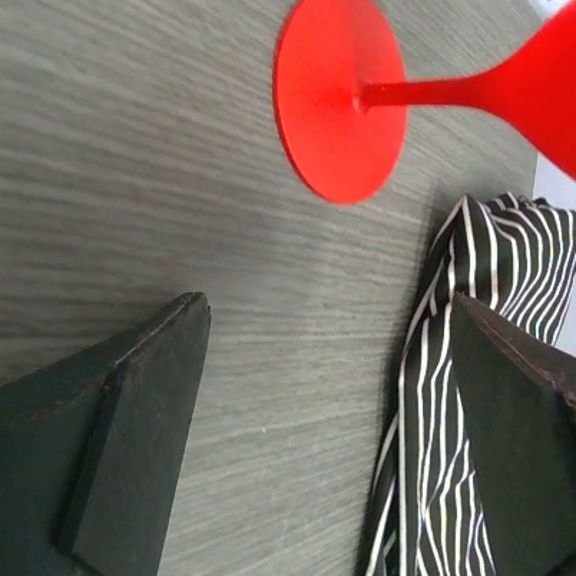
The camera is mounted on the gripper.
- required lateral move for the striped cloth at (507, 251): right
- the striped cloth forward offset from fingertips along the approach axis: 7.0 cm
